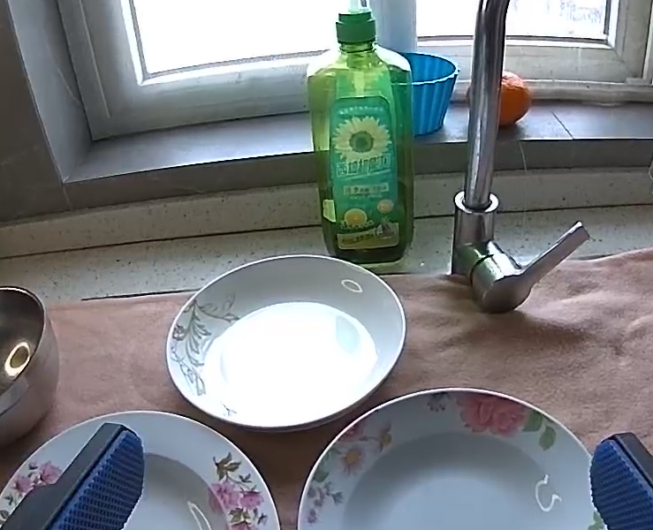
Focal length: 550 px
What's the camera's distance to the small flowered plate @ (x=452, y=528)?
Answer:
0.294 meters.
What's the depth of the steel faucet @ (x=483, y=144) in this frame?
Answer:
0.400 meters.
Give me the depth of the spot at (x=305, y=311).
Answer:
0.455 meters.
